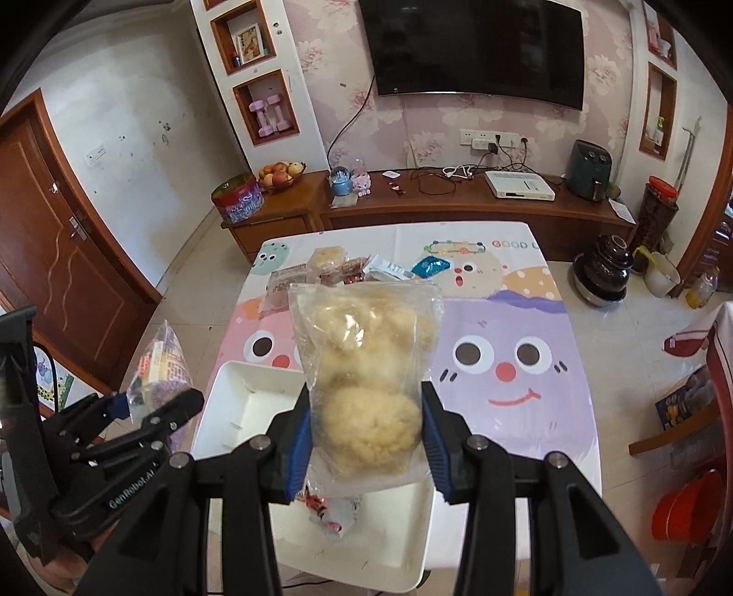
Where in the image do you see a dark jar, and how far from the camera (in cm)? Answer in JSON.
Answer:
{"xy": [605, 270], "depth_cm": 93.9}

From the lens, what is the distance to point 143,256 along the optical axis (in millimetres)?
1592

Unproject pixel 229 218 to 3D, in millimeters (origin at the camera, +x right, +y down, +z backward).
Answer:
(-644, -454, -1139)

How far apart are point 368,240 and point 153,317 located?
190.6 centimetres

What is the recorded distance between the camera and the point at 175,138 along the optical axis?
1.626 meters

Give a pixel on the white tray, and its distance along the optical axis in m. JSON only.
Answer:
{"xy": [238, 390], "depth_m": 0.393}

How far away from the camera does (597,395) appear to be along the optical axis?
855mm

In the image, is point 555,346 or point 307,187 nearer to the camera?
point 555,346

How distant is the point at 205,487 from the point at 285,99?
1.539 m

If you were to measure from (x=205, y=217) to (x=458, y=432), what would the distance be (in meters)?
2.794

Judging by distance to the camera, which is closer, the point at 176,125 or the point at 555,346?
the point at 555,346

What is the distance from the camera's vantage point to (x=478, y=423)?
33.7cm

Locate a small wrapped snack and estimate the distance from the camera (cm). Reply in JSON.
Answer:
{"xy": [328, 507], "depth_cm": 25.2}

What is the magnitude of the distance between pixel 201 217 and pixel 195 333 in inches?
53.33

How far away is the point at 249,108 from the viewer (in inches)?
41.91

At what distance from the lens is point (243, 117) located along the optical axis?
108.2 cm

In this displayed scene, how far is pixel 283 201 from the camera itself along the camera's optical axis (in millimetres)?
1187

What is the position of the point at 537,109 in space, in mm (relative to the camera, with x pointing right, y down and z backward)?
(869, -1055, -942)

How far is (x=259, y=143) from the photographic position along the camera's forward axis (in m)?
1.219

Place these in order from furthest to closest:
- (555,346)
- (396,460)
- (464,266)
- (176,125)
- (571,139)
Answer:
(176,125)
(571,139)
(464,266)
(555,346)
(396,460)

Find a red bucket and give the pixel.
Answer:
[687,509]
